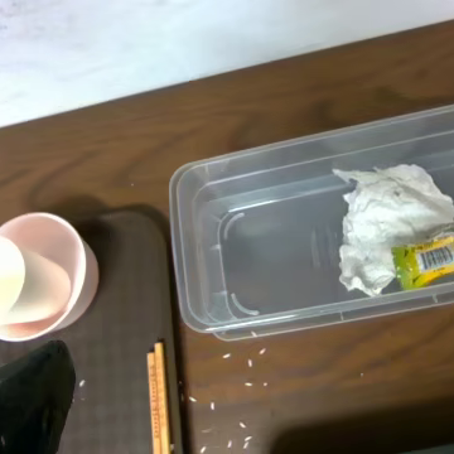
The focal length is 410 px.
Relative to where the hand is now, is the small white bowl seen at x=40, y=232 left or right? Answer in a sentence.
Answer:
Relative to the end effector, the small white bowl falls on the left.
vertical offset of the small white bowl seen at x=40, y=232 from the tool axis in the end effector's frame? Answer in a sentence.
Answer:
In the gripper's frame, the vertical correction needed to align with the small white bowl seen at x=40, y=232 is 101 mm down.
